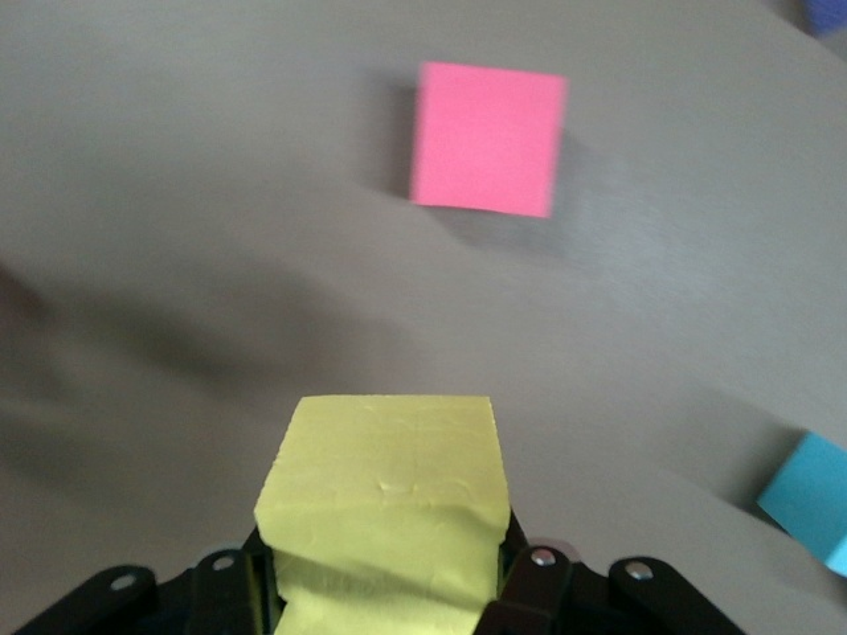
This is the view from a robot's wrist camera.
Would the pink block located at column 490, row 122 need a longer hook than the yellow block located at column 384, row 503 to pull it in to the camera? -> yes
If this photo were rotated 180 degrees, which would then sit nearer the bottom edge, the pink block located at column 490, row 122 or the yellow block located at column 384, row 503? -> the pink block
If the arm must stay on the far side of the yellow block located at column 384, row 503 from the teal block located at column 803, row 496, which side of the yellow block located at column 384, row 503 should it be on, right or left? -> left
Suppose a calibration error shifted a marker from the teal block located at column 803, row 496 to the yellow block located at column 384, row 503. In which direction is the shift, right or left? -> left
If a gradient fades the image to black at its bottom edge, which of the pink block located at column 490, row 122 or the teal block located at column 803, row 496 would be dimmed more? -> the teal block
